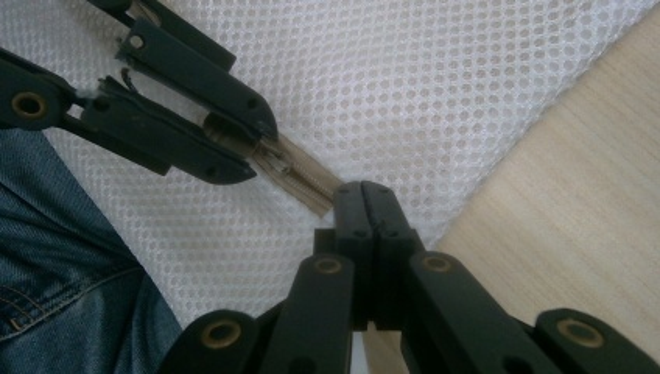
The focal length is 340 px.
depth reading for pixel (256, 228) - 11.6 centimeters
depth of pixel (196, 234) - 12.0 centimeters
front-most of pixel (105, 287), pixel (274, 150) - pixel (274, 150)
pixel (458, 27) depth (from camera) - 11.0 centimeters
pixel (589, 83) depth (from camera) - 10.3 centimeters
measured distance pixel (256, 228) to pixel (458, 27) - 9.5 centimeters
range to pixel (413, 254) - 6.7 centimeters
